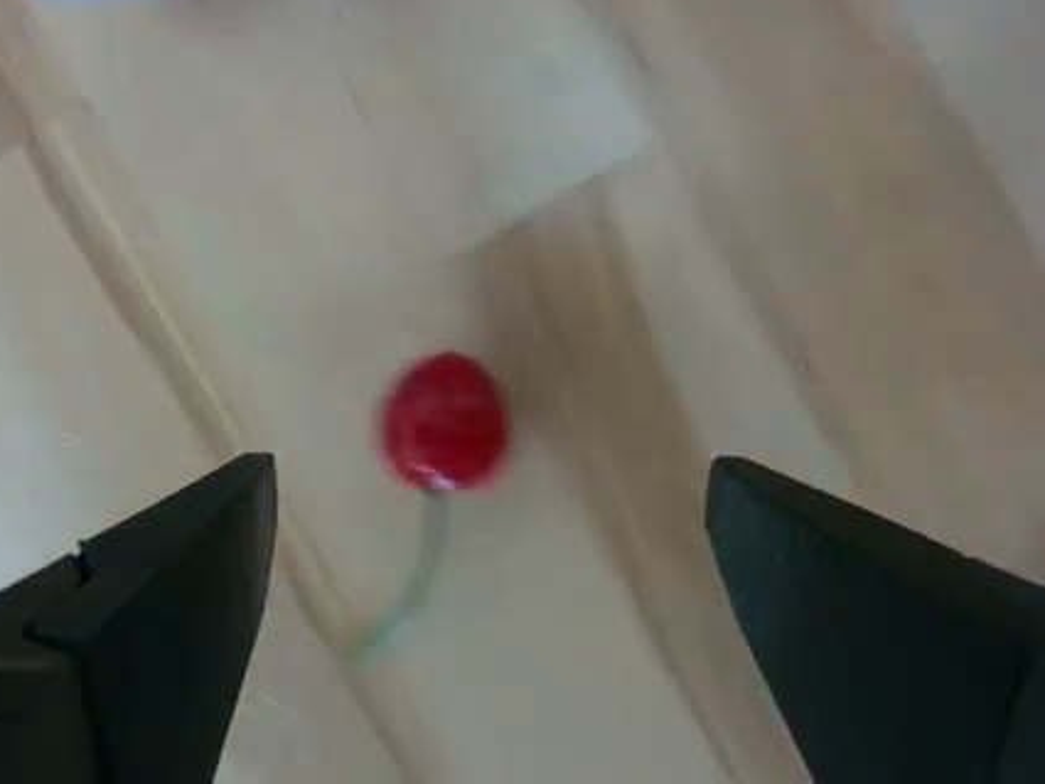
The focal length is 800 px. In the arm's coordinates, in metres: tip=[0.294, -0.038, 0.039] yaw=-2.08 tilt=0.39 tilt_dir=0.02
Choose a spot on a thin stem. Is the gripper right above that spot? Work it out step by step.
Thin stem: at (431, 549)
Where the gripper would land: (518, 452)
Error right in the picture ~ -0.015 m
Error up in the picture ~ -0.018 m
Picture right, in the arm's axes = (cos(yaw), sin(yaw)) = (cos(-2.08), sin(-2.08)) = (-0.487, -0.873)
Picture up, in the arm's axes = (-sin(yaw), cos(yaw)) = (0.873, -0.487)
Move = error right * picture right + error up * picture up = -0.015 * (-0.487, -0.873) + (-0.018) * (0.873, -0.487) = (-0.008, 0.022) m
Target = tip + move = (0.294, -0.038) + (-0.008, 0.022) = (0.286, -0.016) m
Distance to move = sqrt((-0.008)**2 + 0.022**2) = 0.023 m
Lined up (within 0.02 m)? 0.023 >= 0.02, so no
